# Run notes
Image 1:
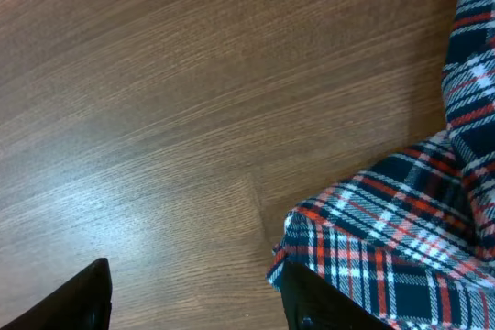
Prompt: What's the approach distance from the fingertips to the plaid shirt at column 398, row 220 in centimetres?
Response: 8.5

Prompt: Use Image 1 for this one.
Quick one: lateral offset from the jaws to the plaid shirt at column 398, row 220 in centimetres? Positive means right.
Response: 12.4

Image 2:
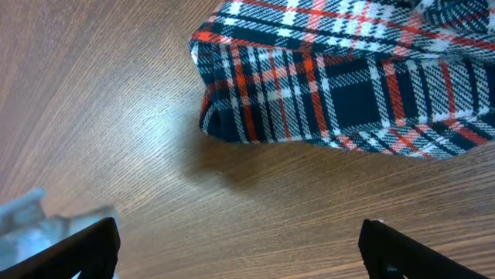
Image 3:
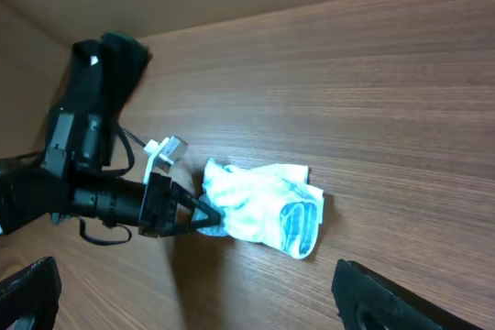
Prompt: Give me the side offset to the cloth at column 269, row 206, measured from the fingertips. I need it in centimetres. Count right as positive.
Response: 7.0

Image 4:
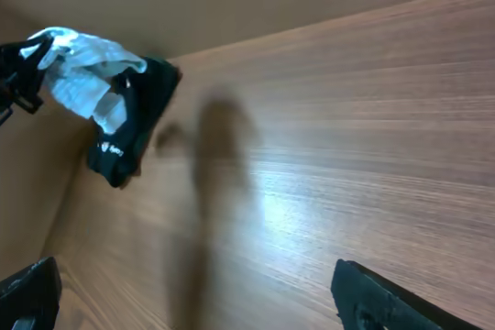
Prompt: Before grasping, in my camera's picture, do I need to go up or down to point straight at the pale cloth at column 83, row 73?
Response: up

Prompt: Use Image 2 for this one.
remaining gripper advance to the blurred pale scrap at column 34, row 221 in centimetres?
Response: 22.1

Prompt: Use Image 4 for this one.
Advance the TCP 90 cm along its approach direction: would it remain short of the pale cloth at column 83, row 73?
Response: Nope

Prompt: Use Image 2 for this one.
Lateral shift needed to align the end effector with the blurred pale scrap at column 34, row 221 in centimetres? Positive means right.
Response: -32.5

